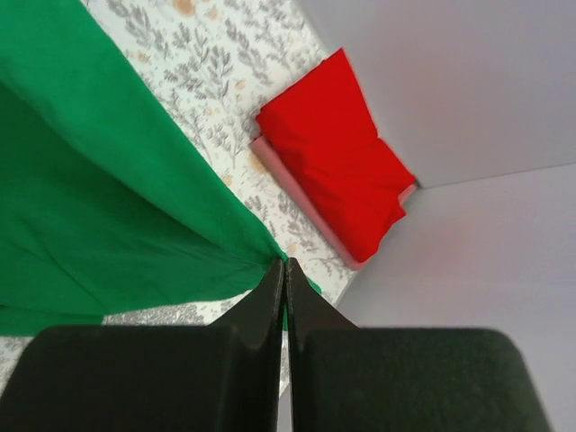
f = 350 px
[request] How far into the scene is point (3,265), counting from the camera?
[reply] around 12.1 inches
[request] quick check: point (520,348) or point (37,283) closer to cam?
[reply] point (37,283)
[request] how far away is point (37,283) from point (406,184)
[reply] around 20.8 inches
[request] Give me the direct distance from point (497,37) to point (413,58).
[reply] around 4.7 inches
[request] Looking at this photo, would you say point (497,37) is nearer to the camera than point (512,130)? Write 1 for yes and 0 for no.
[reply] 1
[request] Depth reading at point (413,58)?
[reply] around 21.9 inches
[request] please estimate depth for point (406,184)
[reply] around 23.7 inches
[request] Estimate the distance that separates point (520,348) and point (3,265).
[reply] around 20.4 inches
